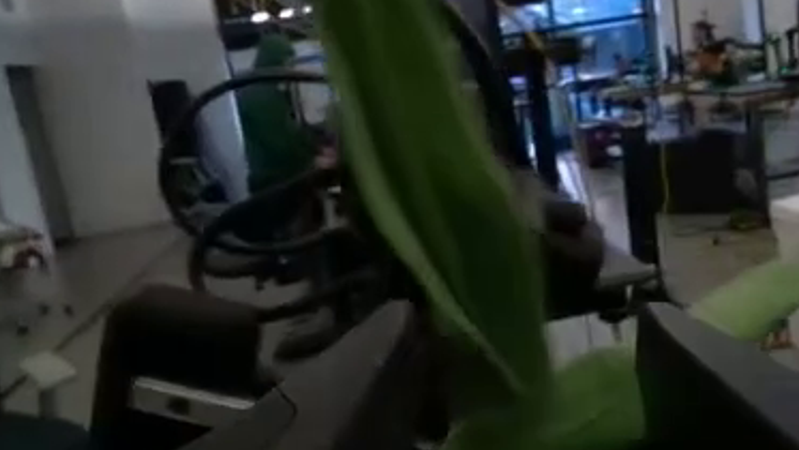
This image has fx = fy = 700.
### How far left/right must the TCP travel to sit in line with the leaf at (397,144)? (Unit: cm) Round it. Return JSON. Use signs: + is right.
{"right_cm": -2}

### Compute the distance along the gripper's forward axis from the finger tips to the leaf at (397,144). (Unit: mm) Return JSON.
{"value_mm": 16}

